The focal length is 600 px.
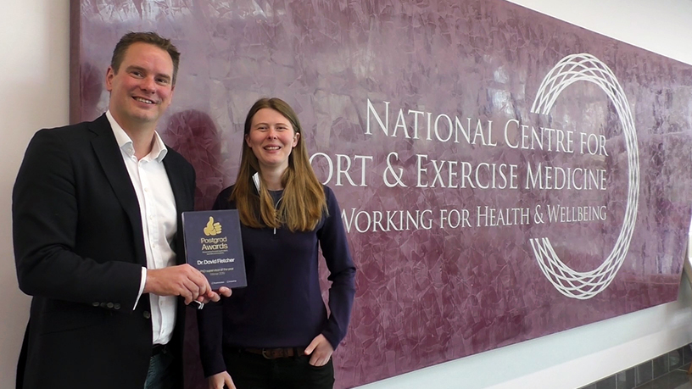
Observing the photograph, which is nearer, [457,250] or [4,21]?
[4,21]

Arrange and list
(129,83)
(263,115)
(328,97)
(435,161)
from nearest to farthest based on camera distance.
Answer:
(129,83) → (263,115) → (328,97) → (435,161)

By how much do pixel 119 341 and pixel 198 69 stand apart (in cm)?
104

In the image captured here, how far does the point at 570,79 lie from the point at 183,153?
2766mm

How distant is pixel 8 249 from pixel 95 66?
637 mm

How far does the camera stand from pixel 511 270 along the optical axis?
350 centimetres

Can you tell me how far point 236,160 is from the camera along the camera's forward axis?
2319mm

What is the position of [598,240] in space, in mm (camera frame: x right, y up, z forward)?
(1721, -312, 4164)

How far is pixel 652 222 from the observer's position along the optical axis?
4686mm

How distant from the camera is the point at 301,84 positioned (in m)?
2.51

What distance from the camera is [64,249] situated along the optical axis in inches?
58.9

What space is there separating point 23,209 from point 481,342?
2509 mm

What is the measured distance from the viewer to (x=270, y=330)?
6.34ft

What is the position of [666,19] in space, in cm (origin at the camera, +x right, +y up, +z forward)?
(267, 146, 509)

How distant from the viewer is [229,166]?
2.30 m

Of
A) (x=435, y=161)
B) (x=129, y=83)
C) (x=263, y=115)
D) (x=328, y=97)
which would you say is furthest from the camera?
(x=435, y=161)

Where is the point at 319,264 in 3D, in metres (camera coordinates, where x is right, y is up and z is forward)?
(-0.11, -0.30, 2.56)

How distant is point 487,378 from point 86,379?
2459mm

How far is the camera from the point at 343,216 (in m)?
2.64

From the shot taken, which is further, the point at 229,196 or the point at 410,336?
the point at 410,336

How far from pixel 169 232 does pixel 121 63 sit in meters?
0.50

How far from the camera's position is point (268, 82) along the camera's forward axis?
2412 mm
